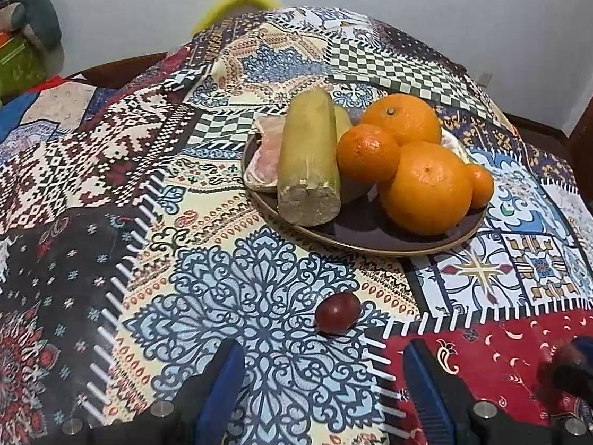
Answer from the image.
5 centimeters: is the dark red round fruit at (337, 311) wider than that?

No

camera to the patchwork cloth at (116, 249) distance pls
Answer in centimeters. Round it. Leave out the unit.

17

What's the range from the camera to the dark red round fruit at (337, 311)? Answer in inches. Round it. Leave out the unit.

6

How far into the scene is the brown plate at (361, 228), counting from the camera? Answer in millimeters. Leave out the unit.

212

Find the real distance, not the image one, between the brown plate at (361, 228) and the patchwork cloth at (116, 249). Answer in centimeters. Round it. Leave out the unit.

16

